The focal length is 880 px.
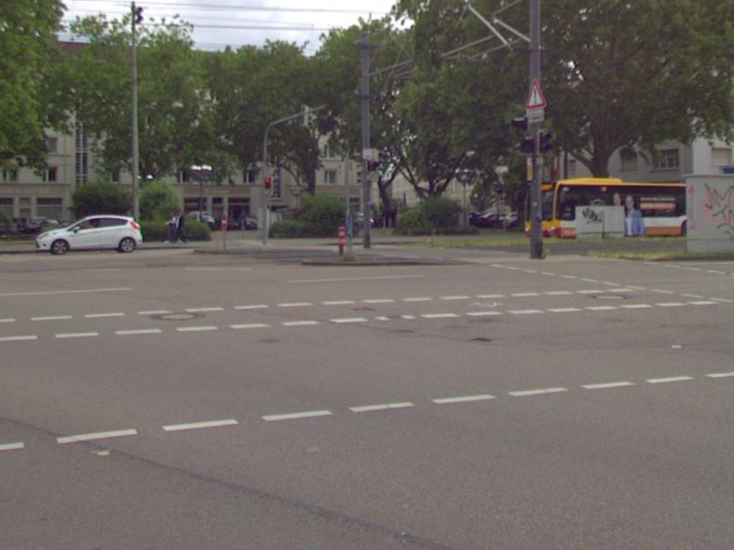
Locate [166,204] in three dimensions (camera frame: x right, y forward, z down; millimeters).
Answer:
(-11556, 50620, -4008)

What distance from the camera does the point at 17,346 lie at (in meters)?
9.87

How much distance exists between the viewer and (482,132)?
59.6 metres

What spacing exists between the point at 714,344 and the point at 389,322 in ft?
13.5

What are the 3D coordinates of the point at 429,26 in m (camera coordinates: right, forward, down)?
(4.56, 63.39, -17.70)

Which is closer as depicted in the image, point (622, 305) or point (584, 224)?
point (622, 305)

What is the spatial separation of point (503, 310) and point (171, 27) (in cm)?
6797

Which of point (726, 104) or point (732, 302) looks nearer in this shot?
point (732, 302)

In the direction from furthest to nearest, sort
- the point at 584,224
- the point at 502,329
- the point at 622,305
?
the point at 584,224, the point at 622,305, the point at 502,329

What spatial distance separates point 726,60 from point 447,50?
22242 millimetres

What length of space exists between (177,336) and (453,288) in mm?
7454

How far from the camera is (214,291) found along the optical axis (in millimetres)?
16293

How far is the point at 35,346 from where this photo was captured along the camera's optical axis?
32.8ft

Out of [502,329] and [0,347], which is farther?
[502,329]

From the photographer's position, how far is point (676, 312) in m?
13.6

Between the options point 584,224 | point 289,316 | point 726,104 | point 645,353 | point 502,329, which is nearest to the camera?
point 645,353

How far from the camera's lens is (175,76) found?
67987 mm

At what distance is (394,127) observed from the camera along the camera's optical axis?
75896 millimetres

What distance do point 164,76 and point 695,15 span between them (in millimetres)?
39045

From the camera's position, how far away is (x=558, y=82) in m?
51.6

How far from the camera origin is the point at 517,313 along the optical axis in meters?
13.3

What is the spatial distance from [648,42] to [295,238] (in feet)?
88.7

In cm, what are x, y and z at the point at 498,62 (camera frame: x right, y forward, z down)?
(822, 5436, -1293)
